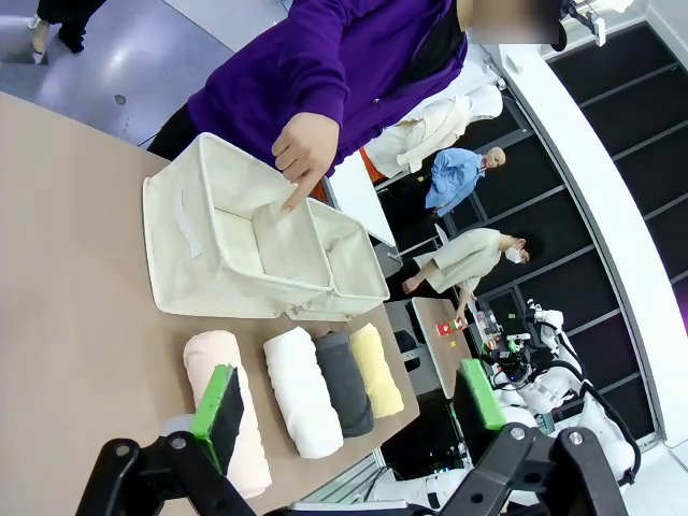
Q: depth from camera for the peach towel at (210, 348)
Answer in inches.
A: 17.9
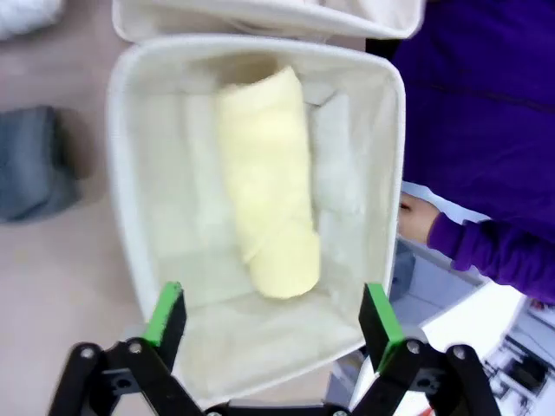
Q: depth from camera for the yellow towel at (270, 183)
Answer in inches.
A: 10.6
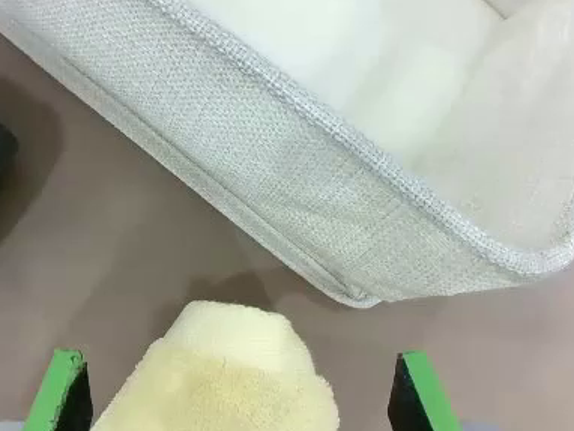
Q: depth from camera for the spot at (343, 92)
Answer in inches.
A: 10.7
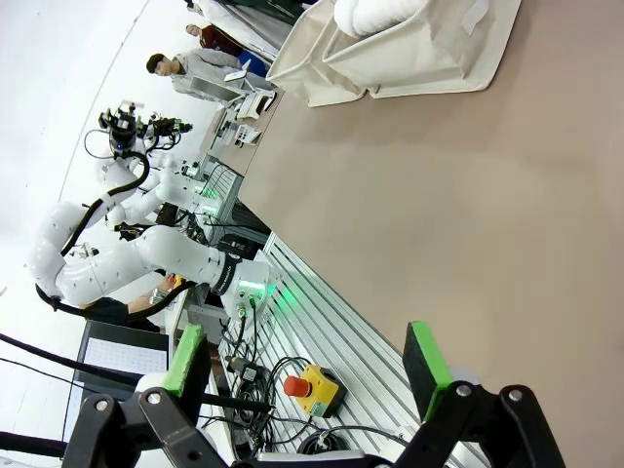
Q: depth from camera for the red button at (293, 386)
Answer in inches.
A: 23.6
